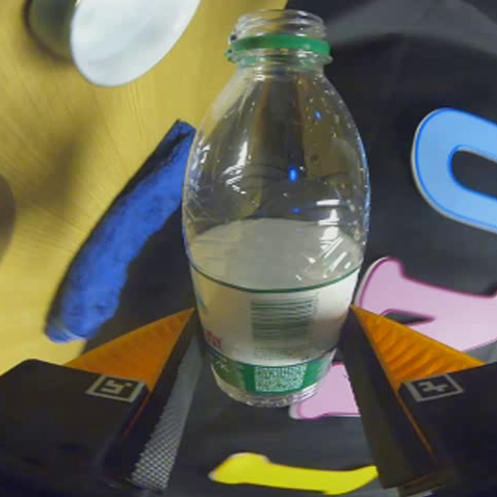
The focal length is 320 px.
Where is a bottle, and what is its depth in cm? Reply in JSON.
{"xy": [278, 168], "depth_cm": 9.0}
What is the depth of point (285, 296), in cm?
9.8
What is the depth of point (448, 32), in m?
0.508
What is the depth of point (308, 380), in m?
0.121
